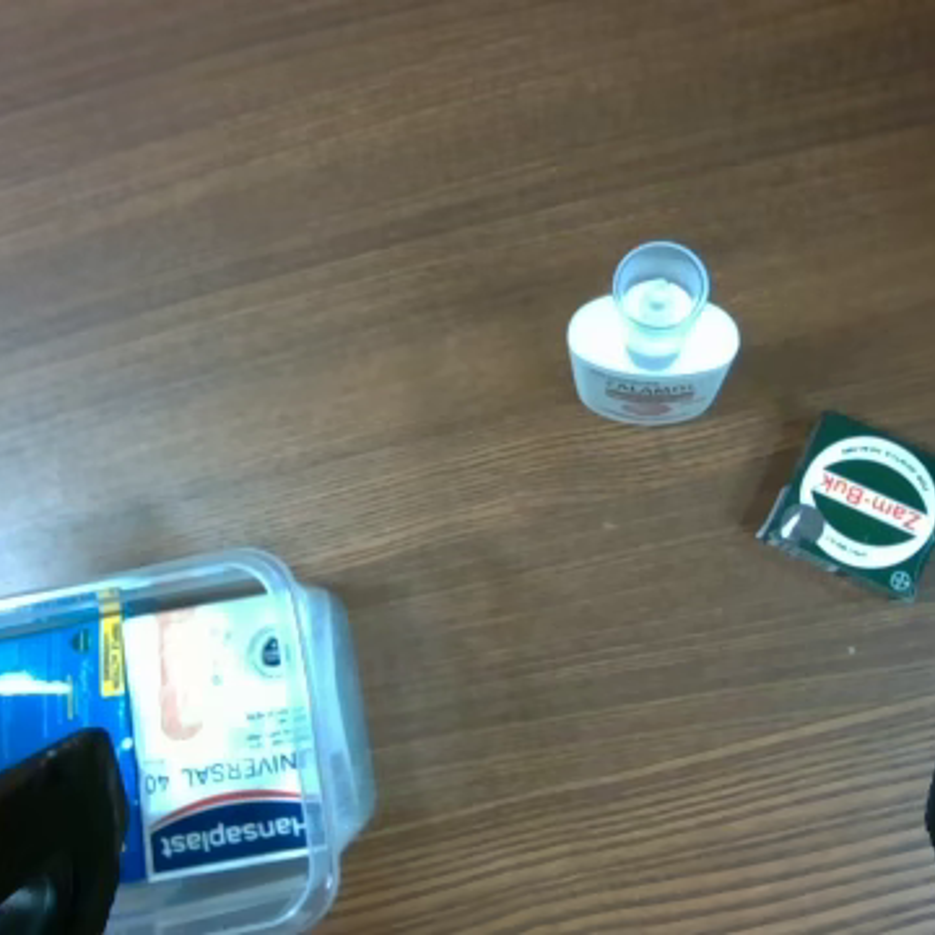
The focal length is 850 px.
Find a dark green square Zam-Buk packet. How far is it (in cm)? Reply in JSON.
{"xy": [858, 518], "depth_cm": 35.6}
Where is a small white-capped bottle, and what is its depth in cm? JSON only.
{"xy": [650, 336], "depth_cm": 28.5}
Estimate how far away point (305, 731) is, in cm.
34.2
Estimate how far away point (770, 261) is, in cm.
41.0
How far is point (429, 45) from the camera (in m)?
0.446
